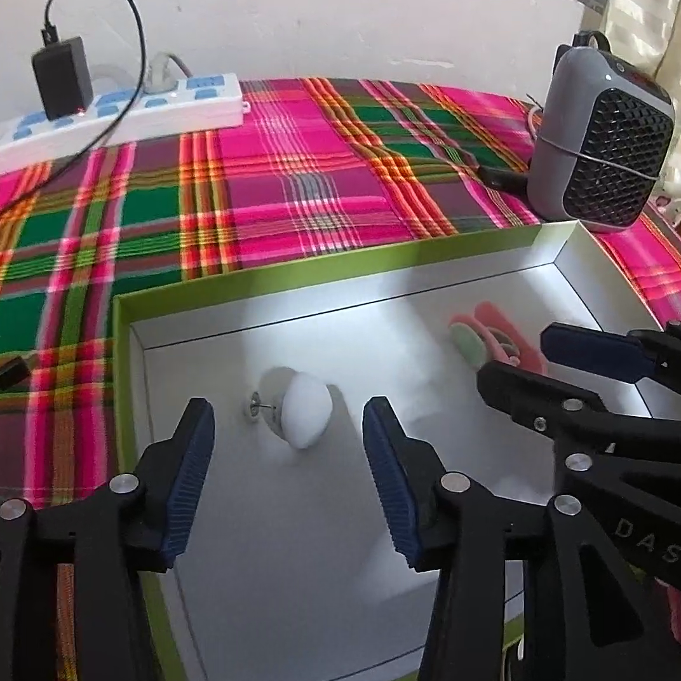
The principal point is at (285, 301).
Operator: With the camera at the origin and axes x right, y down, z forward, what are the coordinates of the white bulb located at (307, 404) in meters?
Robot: (0.006, 0.031, 0.123)
